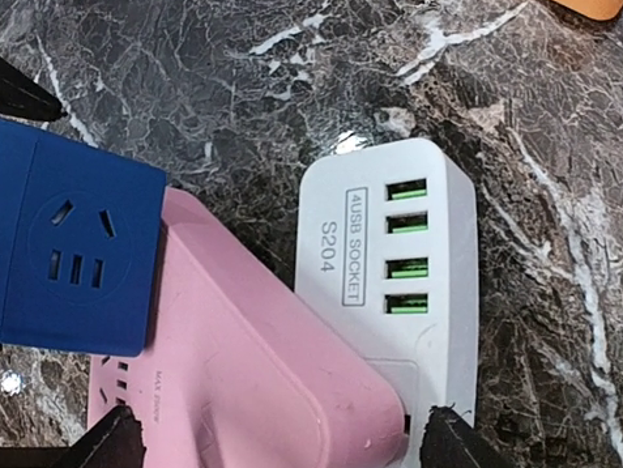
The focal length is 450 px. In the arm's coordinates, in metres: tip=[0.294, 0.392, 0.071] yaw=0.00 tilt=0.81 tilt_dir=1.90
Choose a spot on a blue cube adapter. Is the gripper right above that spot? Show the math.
Blue cube adapter: pixel (55, 224)
Where the gripper would land: (284, 433)
Offset right in the picture ≈ -0.056 m
Offset up in the picture ≈ 0.049 m
Picture right, in the arm's axes = (cos(yaw), sin(yaw)) = (cos(0.00), sin(0.00)) = (1.000, 0.000)
Picture up, in the arm's axes = (-sin(yaw), cos(yaw)) = (0.000, 1.000)
Move = offset right · picture right + offset up · picture up = -0.056 · (1.000, 0.000) + 0.049 · (0.000, 1.000) = (-0.056, 0.049) m
Target = tip + move = (0.294, 0.392) + (-0.056, 0.049) = (0.238, 0.441) m
Distance to move = √((-0.056)² + 0.049²) = 0.074 m
Lined up (within 0.02 m)? 0.074 ≥ 0.02, so no
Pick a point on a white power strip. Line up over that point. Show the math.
White power strip: pixel (387, 269)
Where the gripper would land: (284, 433)
Offset right in the picture ≈ 0.022 m
Offset up in the picture ≈ 0.041 m
Picture right, in the arm's axes = (cos(yaw), sin(yaw)) = (cos(0.00), sin(0.00)) = (1.000, 0.000)
Picture up, in the arm's axes = (-sin(yaw), cos(yaw)) = (0.000, 1.000)
Move = offset right · picture right + offset up · picture up = 0.022 · (1.000, 0.000) + 0.041 · (0.000, 1.000) = (0.022, 0.041) m
Target = tip + move = (0.294, 0.392) + (0.022, 0.041) = (0.316, 0.433) m
Distance to move = √(0.022² + 0.041²) = 0.047 m
Lined up already (within 0.02 m)? 0.047 ≥ 0.02, so no
